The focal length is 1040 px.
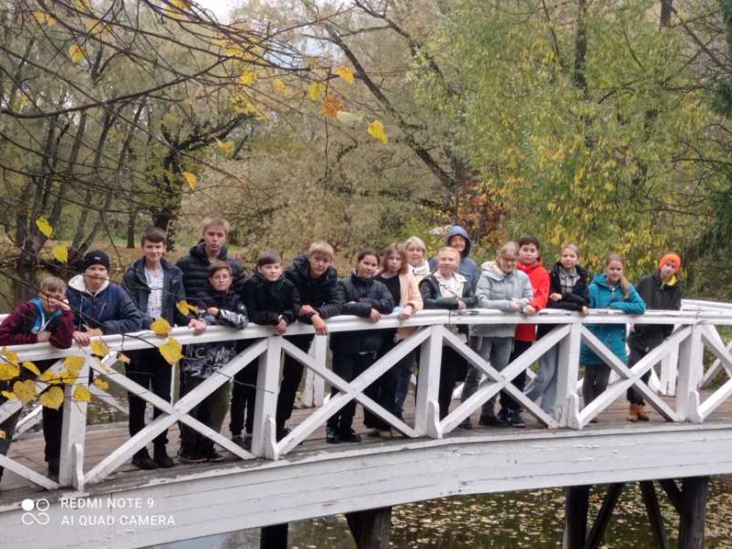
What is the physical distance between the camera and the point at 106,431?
732 centimetres

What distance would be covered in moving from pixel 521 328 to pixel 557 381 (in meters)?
0.51

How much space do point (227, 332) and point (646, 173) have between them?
40.8 ft

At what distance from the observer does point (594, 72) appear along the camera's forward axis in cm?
1766

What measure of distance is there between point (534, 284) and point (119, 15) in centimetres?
429

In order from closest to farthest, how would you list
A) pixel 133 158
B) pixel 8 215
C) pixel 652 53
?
pixel 8 215 < pixel 133 158 < pixel 652 53

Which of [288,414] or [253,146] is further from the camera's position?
[253,146]

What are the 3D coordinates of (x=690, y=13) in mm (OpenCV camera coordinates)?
(6084, -4903, 19440)

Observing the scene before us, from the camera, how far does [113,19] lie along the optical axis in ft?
14.0

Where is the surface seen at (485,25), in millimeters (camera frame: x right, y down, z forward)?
(2179, -4552, 18907)

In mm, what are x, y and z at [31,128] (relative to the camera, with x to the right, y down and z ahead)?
(-6556, -2855, 20310)

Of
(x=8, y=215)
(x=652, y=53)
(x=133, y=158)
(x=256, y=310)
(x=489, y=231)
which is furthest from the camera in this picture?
(x=489, y=231)

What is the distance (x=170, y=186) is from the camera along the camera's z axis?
5.01 meters

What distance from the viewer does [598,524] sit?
1034 centimetres

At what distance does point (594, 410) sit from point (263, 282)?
3.08 metres

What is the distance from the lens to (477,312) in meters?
7.49

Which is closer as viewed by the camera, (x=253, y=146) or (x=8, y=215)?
(x=8, y=215)

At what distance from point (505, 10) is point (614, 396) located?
12313mm

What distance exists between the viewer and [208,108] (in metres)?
5.52

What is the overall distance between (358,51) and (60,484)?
21.5 metres

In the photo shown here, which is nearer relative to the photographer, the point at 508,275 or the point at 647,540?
the point at 508,275

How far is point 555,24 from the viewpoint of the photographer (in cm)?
1858

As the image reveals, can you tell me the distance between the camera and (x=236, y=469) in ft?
20.5
